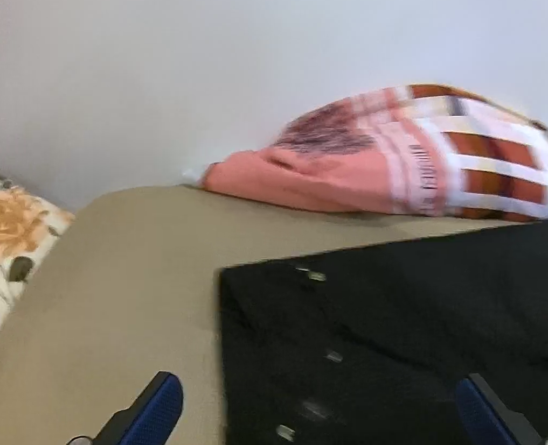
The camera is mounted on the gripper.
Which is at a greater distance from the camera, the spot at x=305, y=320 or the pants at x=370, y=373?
the spot at x=305, y=320

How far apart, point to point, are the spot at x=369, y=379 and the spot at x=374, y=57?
approx. 50 cm

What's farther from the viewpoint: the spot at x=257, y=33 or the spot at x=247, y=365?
the spot at x=257, y=33

